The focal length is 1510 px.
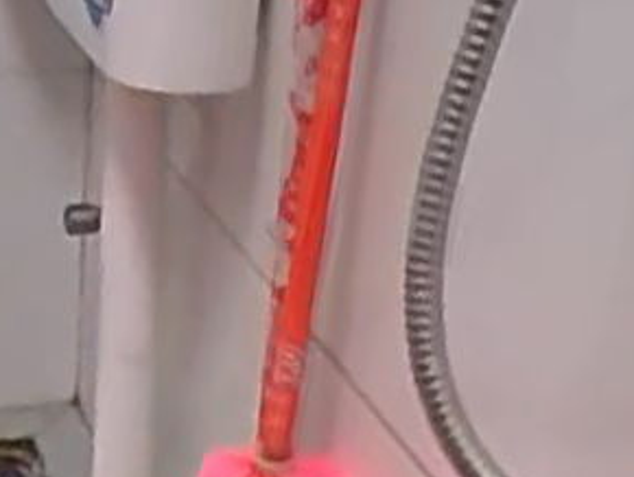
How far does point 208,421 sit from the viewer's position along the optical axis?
1.289m

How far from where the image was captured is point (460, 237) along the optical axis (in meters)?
0.679

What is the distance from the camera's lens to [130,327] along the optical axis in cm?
133.0

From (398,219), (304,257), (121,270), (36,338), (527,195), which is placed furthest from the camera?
(36,338)

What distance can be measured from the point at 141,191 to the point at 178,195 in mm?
47

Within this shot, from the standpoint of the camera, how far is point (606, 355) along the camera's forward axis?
63.1 centimetres

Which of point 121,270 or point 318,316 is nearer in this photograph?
point 318,316

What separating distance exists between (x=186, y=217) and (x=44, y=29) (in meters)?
0.359

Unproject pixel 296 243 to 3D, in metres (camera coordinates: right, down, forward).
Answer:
(-0.013, 0.003, 0.933)

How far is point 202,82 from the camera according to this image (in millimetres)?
999

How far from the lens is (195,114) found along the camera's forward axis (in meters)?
1.206

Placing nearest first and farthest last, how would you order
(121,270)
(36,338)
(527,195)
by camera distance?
(527,195) < (121,270) < (36,338)

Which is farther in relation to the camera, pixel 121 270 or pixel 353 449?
pixel 121 270

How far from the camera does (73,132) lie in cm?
156.6

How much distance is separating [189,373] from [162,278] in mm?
84

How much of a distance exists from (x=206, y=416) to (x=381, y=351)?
1.382 ft

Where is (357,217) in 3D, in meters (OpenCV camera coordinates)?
(0.023, -0.012, 0.874)

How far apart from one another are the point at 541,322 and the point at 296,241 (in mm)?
297

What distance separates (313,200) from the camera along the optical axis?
0.907m

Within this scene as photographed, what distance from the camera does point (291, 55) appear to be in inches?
36.50

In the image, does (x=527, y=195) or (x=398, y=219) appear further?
(x=398, y=219)

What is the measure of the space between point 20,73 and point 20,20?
0.056 metres

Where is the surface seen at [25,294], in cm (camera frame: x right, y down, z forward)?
(-32.4, 6.2, 167.5)
